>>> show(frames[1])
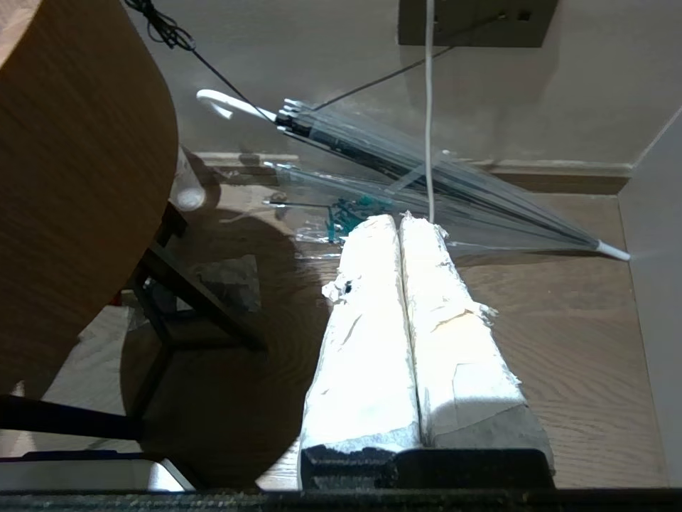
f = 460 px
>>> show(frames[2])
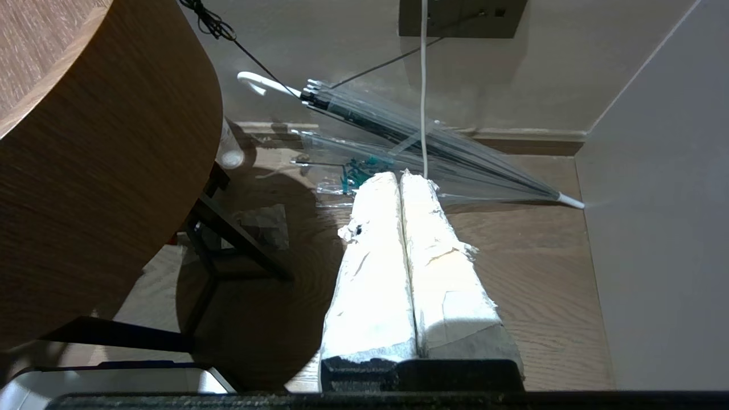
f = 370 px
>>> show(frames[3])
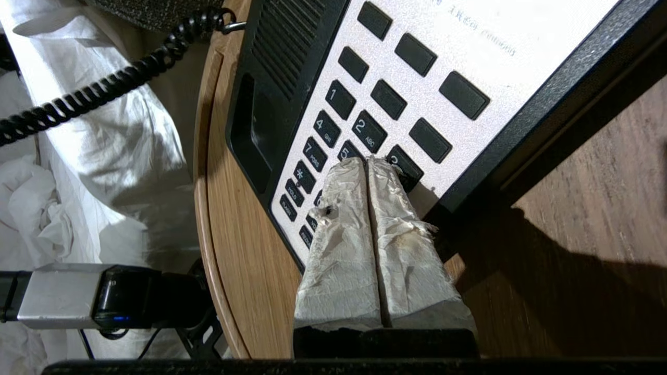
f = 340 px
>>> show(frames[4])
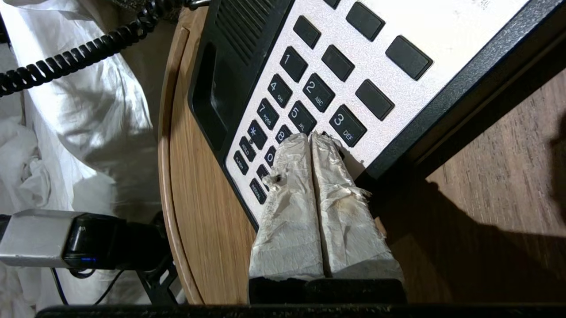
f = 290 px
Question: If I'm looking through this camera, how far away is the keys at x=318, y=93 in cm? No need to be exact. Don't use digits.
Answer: twelve centimetres

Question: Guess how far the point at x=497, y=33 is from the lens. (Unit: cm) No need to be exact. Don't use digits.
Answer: eight centimetres

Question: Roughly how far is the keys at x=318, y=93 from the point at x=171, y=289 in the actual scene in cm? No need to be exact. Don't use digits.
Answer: fifty-one centimetres

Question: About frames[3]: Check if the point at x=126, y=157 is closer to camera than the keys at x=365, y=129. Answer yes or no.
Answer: no

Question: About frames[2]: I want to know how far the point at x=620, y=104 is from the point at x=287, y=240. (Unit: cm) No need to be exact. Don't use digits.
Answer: sixty-eight centimetres

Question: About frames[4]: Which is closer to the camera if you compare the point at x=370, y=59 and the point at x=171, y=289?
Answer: the point at x=370, y=59

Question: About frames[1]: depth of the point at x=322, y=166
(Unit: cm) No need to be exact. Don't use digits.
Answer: seventy-three centimetres

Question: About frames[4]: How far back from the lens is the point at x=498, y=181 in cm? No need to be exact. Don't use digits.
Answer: twelve centimetres

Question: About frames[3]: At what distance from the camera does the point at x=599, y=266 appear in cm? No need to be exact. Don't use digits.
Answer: twelve centimetres

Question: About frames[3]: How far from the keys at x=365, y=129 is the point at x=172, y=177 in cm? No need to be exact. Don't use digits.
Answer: forty-seven centimetres

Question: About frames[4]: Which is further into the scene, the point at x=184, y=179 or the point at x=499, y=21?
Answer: the point at x=184, y=179

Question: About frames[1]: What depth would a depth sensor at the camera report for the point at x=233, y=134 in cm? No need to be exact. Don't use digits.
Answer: seventy-six centimetres

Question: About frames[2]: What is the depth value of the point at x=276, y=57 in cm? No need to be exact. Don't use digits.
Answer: sixty-three centimetres

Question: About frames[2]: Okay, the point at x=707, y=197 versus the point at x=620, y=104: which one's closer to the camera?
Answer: the point at x=707, y=197

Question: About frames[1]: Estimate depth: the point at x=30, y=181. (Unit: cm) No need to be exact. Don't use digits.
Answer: twenty-four centimetres

